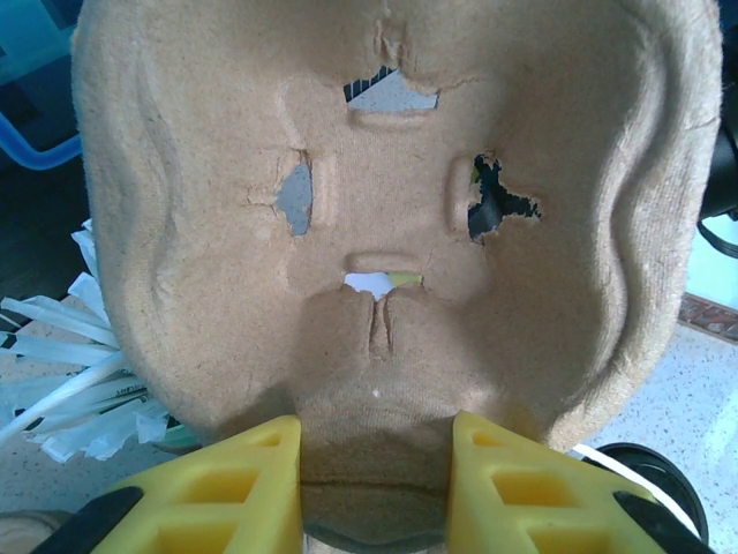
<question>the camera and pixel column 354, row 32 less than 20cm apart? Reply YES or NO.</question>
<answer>YES.</answer>
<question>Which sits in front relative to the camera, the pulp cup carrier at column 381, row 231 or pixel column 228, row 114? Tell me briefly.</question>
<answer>Going with pixel column 228, row 114.</answer>
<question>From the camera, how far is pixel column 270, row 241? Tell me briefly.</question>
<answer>Somewhere near 11cm.</answer>
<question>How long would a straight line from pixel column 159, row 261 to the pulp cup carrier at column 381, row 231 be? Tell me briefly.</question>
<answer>About 6cm, straight-line.</answer>
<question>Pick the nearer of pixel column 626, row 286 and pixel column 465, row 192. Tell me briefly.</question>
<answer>Pixel column 626, row 286 is nearer.</answer>
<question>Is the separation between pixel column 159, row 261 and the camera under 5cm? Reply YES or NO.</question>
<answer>NO.</answer>
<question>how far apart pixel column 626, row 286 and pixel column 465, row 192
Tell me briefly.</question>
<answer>5cm or so.</answer>
